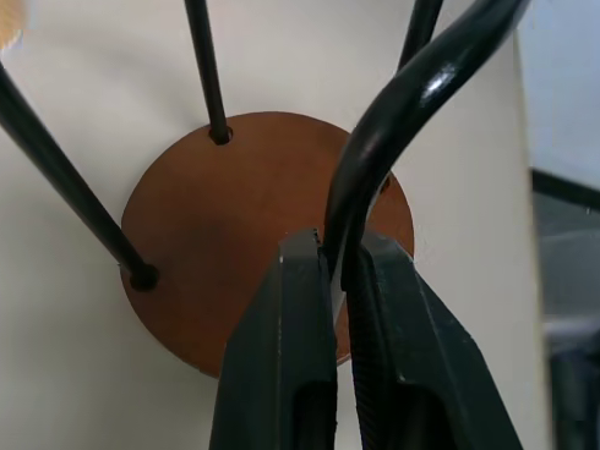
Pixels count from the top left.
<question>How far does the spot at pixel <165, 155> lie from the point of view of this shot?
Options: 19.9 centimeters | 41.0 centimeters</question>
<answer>19.9 centimeters</answer>
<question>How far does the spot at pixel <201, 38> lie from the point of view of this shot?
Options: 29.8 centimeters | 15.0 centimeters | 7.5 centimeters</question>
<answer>15.0 centimeters</answer>
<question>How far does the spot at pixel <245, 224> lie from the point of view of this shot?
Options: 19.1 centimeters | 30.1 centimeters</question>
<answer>19.1 centimeters</answer>
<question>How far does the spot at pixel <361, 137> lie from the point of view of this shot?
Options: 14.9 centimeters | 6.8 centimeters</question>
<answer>6.8 centimeters</answer>
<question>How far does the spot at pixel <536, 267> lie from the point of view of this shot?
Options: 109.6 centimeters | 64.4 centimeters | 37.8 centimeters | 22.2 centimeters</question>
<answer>22.2 centimeters</answer>
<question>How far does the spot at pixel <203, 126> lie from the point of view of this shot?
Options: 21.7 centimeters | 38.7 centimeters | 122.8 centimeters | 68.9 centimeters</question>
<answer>21.7 centimeters</answer>
